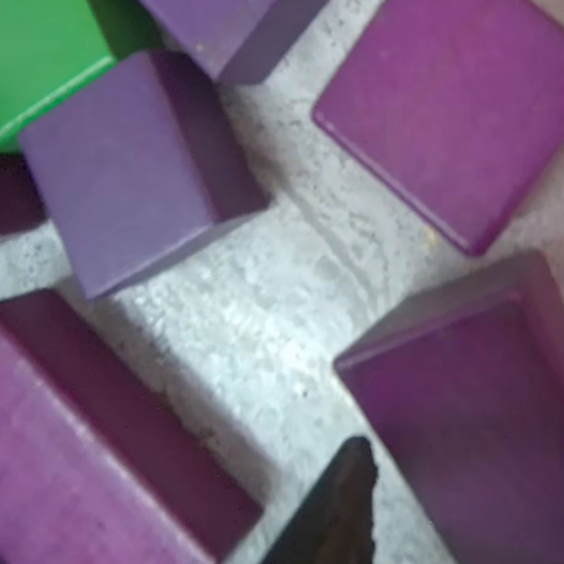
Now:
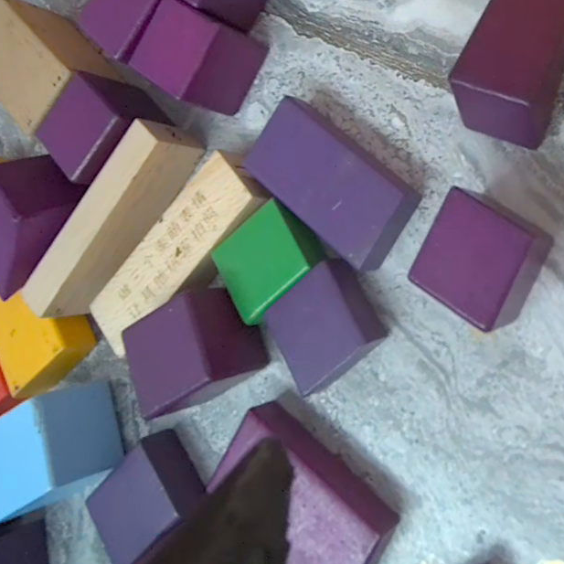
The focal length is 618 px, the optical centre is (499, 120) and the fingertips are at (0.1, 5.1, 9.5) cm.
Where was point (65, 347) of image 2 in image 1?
out of view
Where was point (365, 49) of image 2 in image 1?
out of view
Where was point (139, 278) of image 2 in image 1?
out of view
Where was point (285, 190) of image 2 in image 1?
out of view
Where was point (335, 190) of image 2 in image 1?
out of view
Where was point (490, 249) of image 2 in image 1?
[481, 70]
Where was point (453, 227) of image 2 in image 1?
[414, 21]
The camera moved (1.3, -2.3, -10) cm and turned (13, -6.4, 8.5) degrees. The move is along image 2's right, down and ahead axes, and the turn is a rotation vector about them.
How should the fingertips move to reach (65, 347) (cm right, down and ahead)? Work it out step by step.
In image 1: out of view, so can't triangulate
Depth ≈ 23.4 cm
Right of the camera ≈ -16.5 cm
Down from the camera ≈ 8.1 cm
From the fingertips = (right, down, depth) - fingertips = (-16.5, 8.1, 23.4) - (0.1, 5.1, 9.5) = (-16.6, 3.0, 13.9) cm
Between the fingers? no
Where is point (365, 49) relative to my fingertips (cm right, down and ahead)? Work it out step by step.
In image 1: out of view, so can't triangulate
Depth ≈ 23.6 cm
Right of the camera ≈ -5.1 cm
Down from the camera ≈ -2.5 cm
From the fingertips = (right, down, depth) - fingertips = (-5.1, -2.5, 23.6) - (0.1, 5.1, 9.5) = (-5.2, -7.6, 14.1) cm
Between the fingers? no
